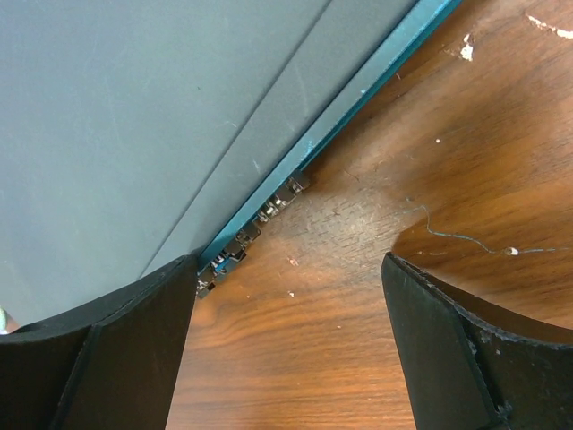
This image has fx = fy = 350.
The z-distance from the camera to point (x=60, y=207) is 7.2 in.
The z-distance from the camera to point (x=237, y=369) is 9.8 in.
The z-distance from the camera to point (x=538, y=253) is 4.9 in.
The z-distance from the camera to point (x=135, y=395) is 3.6 in.
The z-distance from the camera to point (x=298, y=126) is 3.9 in.
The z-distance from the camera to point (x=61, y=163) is 6.5 in.
